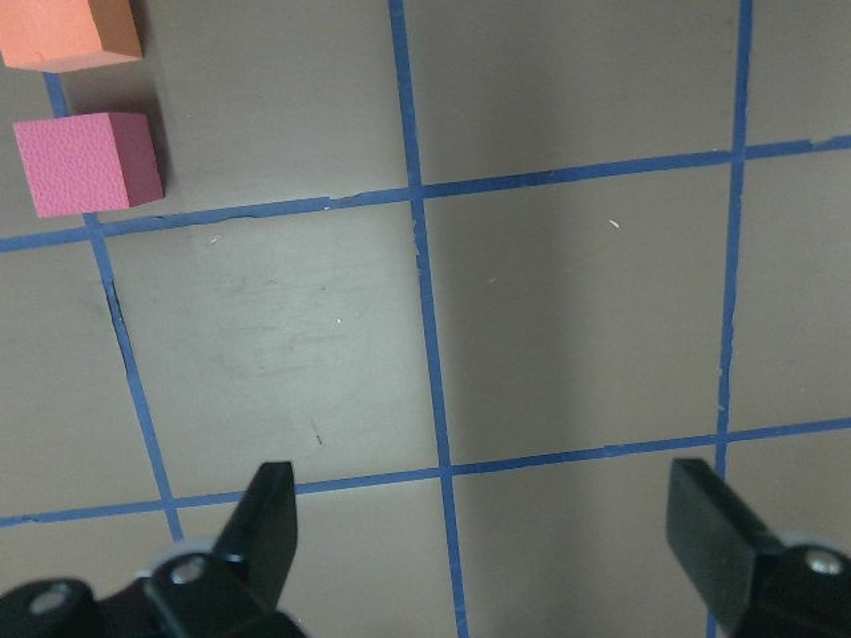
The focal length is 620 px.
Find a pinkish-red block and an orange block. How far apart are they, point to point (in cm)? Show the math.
Pinkish-red block: pixel (88, 164), depth ≈ 38.8 cm
Orange block: pixel (65, 31), depth ≈ 37.3 cm
Difference across the image ≈ 7.7 cm
Depth difference = 38.8 - 37.3 = 1.5 cm
Total distance = √(difference across the image² + depth difference²) = √(7.7² + 1.5²) = 7.8 cm
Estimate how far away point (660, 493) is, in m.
0.55
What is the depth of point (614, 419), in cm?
52.6
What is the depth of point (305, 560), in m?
0.56
